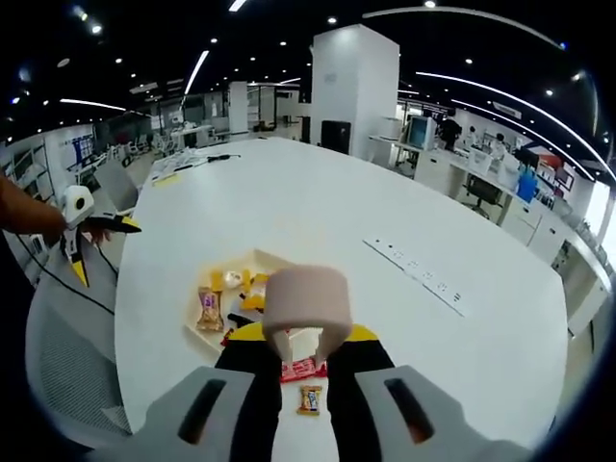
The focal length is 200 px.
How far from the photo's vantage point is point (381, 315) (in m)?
0.304

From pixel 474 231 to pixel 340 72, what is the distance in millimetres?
2963

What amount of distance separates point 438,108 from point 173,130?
8623mm

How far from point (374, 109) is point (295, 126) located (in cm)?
371.2

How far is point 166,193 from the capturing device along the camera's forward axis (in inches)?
27.42

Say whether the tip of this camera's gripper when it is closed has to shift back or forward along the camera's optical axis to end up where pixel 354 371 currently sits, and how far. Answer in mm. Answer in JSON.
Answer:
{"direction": "back", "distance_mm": 67}

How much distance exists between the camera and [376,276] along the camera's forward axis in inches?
14.94

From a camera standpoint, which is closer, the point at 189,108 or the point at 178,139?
the point at 178,139

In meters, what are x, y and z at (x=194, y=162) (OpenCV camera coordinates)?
(-0.667, -0.431, 1.048)

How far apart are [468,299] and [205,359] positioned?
1.615 ft

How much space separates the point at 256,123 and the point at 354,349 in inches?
278.15

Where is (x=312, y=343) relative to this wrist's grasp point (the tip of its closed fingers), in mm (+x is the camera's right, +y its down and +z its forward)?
(-2, 103, 137)

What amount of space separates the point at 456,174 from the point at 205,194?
8.666ft

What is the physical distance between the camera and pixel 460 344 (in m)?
0.233

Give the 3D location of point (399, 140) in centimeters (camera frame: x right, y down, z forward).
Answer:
(122.0, -121.1, 223.8)

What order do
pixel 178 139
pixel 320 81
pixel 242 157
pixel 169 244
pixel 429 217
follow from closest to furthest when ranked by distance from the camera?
1. pixel 169 244
2. pixel 429 217
3. pixel 242 157
4. pixel 320 81
5. pixel 178 139

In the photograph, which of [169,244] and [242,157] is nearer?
[169,244]

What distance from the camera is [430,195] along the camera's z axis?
74.6 cm

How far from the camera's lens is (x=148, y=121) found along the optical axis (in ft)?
14.695

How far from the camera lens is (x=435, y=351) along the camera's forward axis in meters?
0.233

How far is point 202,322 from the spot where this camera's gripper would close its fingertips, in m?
0.224

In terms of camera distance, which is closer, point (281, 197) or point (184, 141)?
point (281, 197)

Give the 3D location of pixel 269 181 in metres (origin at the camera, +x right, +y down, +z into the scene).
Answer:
(-0.145, -0.207, 0.785)

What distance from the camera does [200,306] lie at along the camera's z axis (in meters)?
0.284

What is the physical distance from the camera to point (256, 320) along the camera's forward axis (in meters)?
0.270

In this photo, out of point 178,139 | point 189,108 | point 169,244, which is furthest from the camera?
point 189,108

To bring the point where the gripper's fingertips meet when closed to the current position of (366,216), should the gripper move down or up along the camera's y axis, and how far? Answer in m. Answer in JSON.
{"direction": "up", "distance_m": 0.106}
